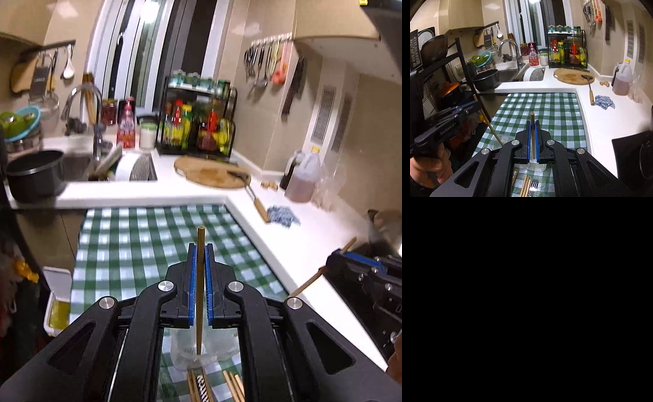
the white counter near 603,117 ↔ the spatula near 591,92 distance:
18 centimetres
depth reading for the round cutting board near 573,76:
68 centimetres
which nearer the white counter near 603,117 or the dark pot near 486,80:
The white counter
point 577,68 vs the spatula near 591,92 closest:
The spatula near 591,92
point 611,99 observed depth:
44 centimetres
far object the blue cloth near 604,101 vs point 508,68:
Point 508,68
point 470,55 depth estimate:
101 centimetres
